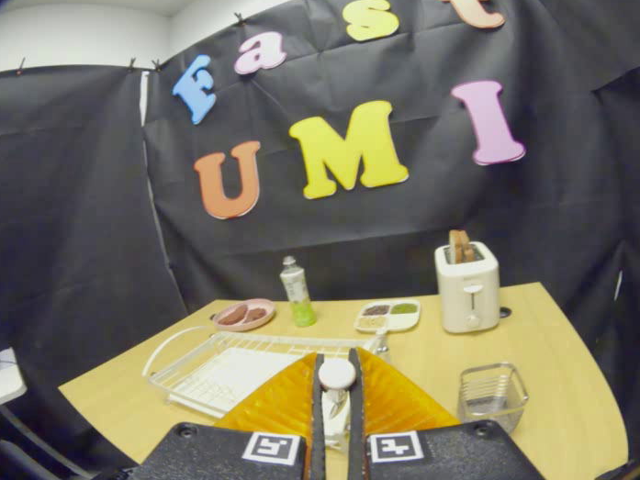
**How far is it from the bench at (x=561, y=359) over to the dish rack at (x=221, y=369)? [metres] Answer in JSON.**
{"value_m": 0.640}

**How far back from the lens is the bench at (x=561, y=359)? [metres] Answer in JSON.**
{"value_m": 0.312}

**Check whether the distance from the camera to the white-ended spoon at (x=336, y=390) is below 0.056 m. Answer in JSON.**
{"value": false}

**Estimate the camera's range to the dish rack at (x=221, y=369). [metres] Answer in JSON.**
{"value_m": 0.541}

